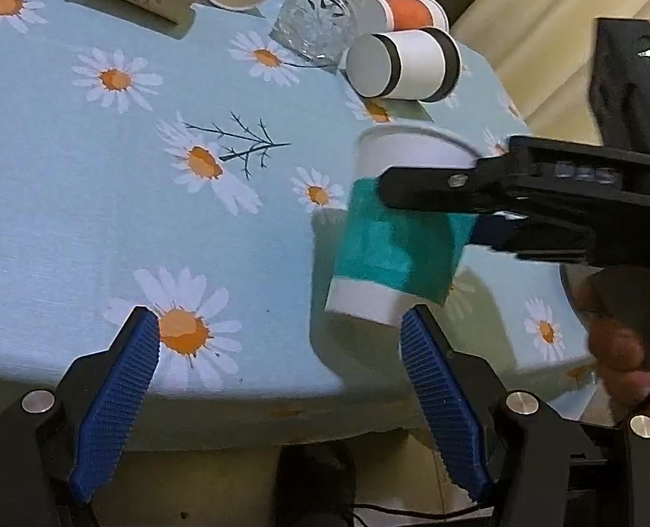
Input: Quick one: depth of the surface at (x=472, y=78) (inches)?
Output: 22.6 inches.
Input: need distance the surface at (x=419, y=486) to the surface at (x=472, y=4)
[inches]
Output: 52.0 inches.
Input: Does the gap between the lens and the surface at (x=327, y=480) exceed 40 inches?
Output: Nope.
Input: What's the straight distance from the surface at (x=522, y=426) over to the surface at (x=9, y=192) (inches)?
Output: 8.2 inches.
